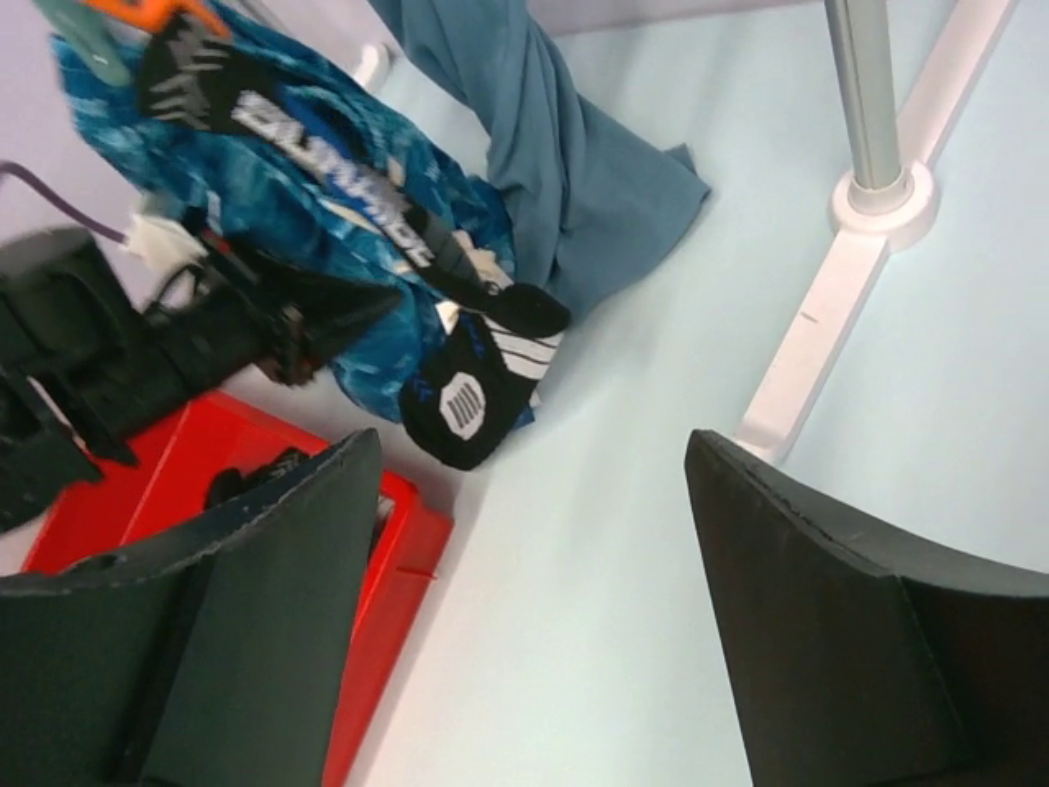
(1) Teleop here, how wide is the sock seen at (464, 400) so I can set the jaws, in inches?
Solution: roughly 2.8in
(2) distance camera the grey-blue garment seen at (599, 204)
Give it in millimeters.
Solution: roughly 530mm
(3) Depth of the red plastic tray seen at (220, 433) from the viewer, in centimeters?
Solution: roughly 66.3cm
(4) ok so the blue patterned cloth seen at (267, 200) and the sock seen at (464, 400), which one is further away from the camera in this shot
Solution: the sock
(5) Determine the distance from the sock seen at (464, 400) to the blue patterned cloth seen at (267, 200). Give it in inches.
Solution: roughly 7.1in
